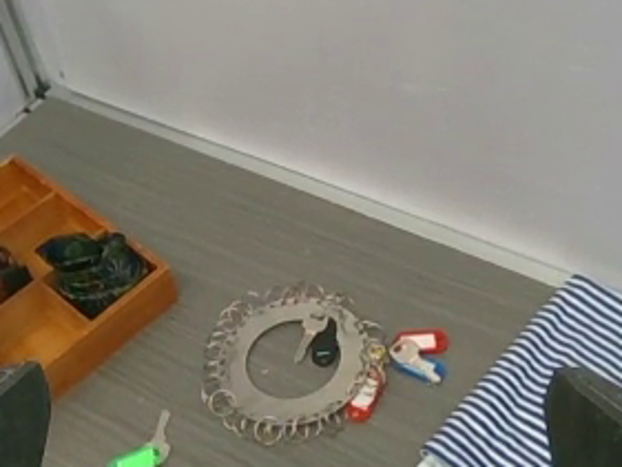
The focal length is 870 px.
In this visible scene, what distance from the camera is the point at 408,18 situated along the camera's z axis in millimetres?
743

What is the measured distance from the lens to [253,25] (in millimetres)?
849

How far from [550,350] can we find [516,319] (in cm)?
5.0

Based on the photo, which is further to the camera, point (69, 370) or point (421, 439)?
point (69, 370)

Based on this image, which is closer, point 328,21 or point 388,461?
point 388,461

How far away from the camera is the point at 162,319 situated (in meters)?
0.827

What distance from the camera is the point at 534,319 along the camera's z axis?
774 millimetres

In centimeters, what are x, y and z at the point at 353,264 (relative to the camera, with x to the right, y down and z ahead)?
(4.1, 3.1, 85.4)

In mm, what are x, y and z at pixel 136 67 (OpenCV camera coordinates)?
(-199, -188, 1000)

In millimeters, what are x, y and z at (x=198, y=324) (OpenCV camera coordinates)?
(-107, 86, 821)

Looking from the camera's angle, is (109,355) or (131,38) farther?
(131,38)

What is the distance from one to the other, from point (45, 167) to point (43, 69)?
177 millimetres

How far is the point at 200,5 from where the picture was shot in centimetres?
87.5

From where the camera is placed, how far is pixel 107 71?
3.395ft

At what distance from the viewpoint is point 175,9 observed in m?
0.896

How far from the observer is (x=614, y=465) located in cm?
11.8

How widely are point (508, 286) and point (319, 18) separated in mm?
302

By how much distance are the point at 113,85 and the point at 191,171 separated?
0.169 m

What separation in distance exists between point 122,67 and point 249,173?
20.4 centimetres

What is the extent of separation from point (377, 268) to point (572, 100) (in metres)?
0.248

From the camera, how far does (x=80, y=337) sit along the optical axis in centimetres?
76.0

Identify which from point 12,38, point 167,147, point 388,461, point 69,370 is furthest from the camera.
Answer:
point 12,38

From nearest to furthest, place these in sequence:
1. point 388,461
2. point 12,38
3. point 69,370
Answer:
1. point 388,461
2. point 69,370
3. point 12,38
